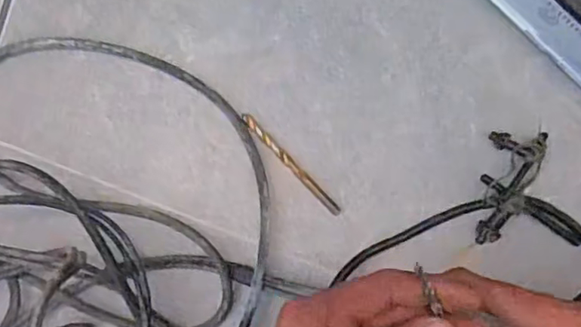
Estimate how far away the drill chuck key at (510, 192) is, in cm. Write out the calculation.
Edges: (502, 132), (481, 244)
True span: about 7.5 cm
Apparent span = sqrt((502 - 481)^2 + (244 - 132)^2) = 114 px
Focal length: about 570 px
Depth = focal length * true span / apparent span = 570 * 7.5 / 114 = 37.5 cm
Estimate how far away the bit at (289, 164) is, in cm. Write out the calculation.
Edges: (242, 113), (339, 214)
True span: about 9.8 cm
Apparent span = sqrt((339 - 242)^2 + (214 - 113)^2) = 140 px
Depth = focal length * true span / apparent span = 570 * 9.8 / 140 = 39.9 cm
